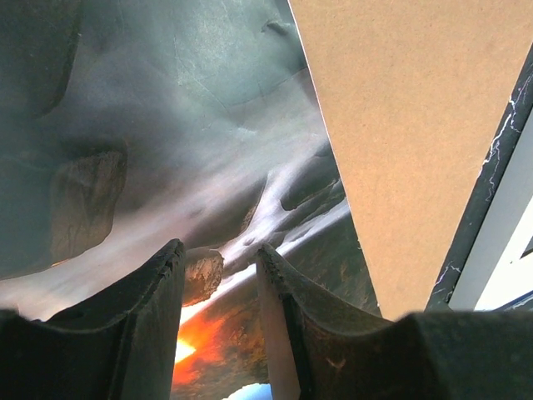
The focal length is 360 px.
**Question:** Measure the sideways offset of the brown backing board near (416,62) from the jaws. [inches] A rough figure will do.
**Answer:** 4 to the right

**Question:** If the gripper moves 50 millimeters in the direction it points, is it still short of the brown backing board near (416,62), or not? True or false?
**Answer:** True.

